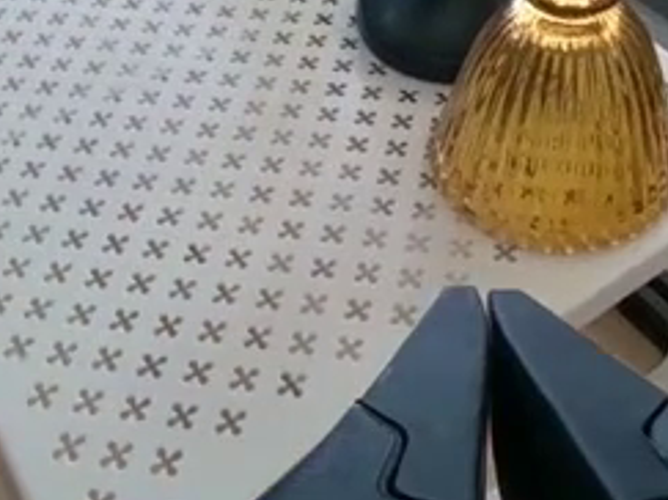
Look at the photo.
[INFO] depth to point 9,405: 21.5 cm
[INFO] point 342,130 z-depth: 26.3 cm
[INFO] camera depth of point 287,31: 29.5 cm
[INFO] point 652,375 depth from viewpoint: 35.0 cm
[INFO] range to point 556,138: 21.5 cm
